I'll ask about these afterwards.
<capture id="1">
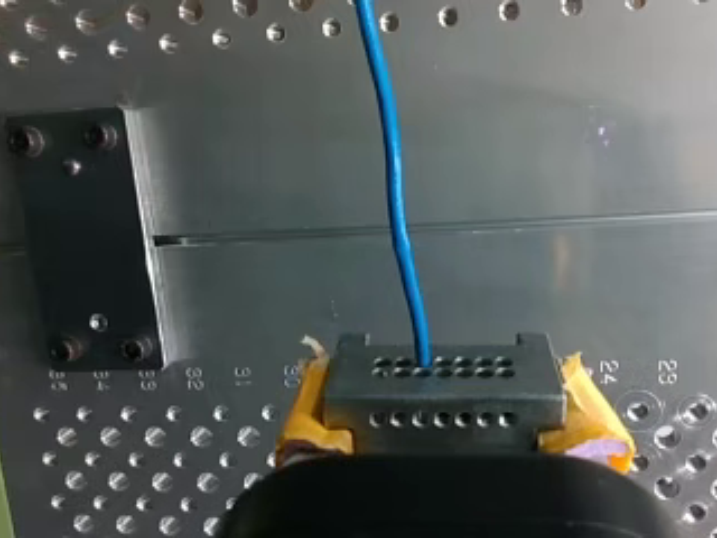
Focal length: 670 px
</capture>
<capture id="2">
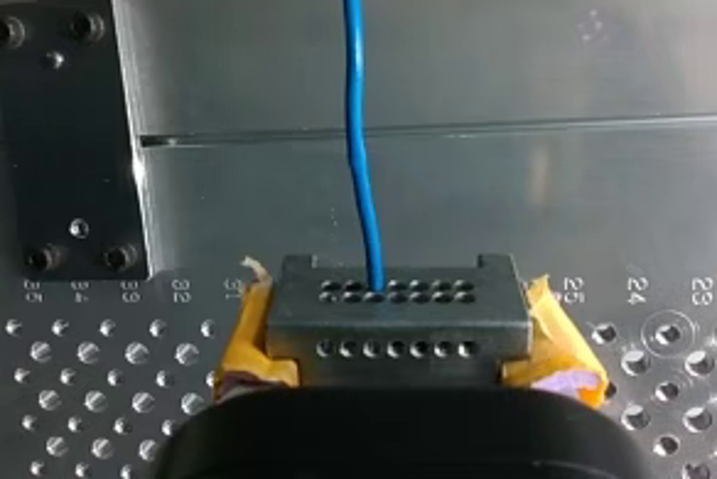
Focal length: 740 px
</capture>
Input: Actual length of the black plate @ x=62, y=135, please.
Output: Around 9.9 centimeters, longest side.
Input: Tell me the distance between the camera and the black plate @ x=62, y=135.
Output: The depth is 26.2 centimeters.
